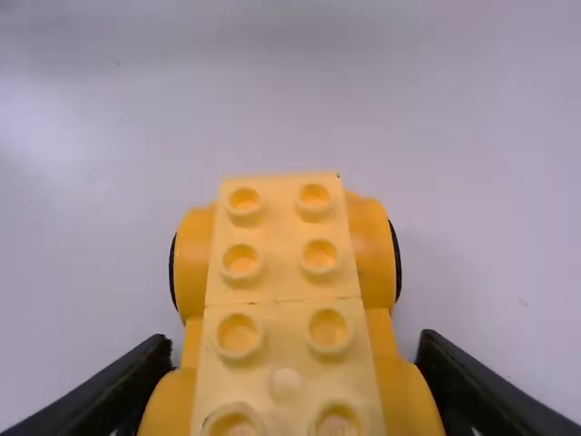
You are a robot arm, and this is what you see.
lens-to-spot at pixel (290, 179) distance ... 3.5 in
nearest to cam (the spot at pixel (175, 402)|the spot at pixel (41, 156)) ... the spot at pixel (175, 402)
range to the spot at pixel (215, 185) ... 5.7 in
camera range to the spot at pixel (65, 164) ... 6.2 in
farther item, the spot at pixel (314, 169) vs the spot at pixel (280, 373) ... the spot at pixel (314, 169)
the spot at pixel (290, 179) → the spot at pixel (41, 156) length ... 5.4 in
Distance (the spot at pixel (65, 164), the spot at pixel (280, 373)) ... 5.8 in
